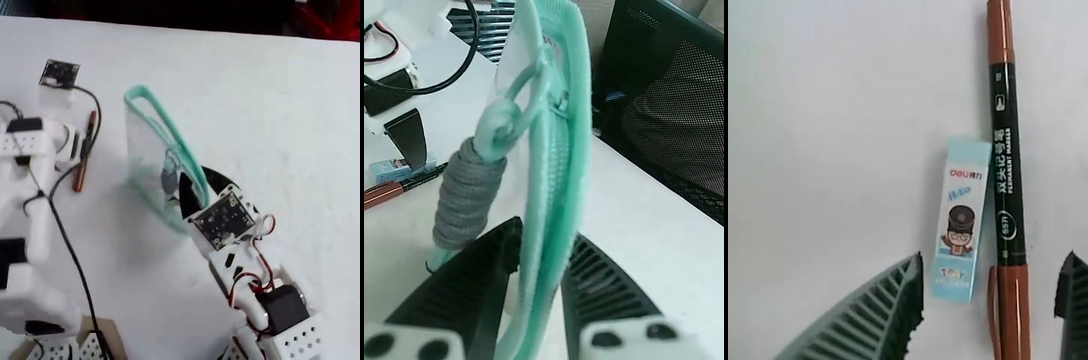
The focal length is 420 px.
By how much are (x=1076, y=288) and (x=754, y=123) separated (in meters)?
0.147

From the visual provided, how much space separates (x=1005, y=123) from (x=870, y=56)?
0.064 m

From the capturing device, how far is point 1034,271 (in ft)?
0.547

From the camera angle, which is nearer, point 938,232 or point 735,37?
point 938,232

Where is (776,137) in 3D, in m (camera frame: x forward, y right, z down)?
(0.189, -0.056, -0.018)

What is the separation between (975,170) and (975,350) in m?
0.075

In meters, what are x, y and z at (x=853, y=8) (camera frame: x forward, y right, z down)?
(0.184, -0.023, -0.072)

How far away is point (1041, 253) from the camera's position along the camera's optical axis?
166mm

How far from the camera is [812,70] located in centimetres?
18.7

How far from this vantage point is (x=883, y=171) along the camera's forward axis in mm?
180

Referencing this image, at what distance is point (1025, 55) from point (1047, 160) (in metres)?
0.044

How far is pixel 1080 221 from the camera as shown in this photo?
0.163 meters

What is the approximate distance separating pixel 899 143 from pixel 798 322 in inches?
3.46

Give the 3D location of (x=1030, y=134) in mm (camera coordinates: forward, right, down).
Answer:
(168, 50, -19)

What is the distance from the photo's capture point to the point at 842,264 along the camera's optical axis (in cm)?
18.2

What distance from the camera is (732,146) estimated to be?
0.633ft

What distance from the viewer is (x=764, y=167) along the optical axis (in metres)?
0.190

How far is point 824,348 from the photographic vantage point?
9.0 centimetres

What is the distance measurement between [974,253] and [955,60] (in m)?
0.079
